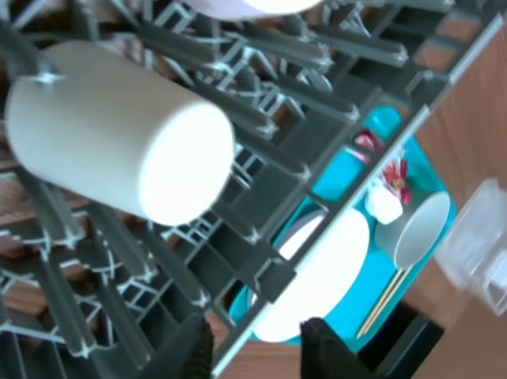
Seen from the camera, the small white cup at (114, 132) lies at a depth of 6 in.
The maximum extent of the small white cup at (114, 132) is roughly 4 in.
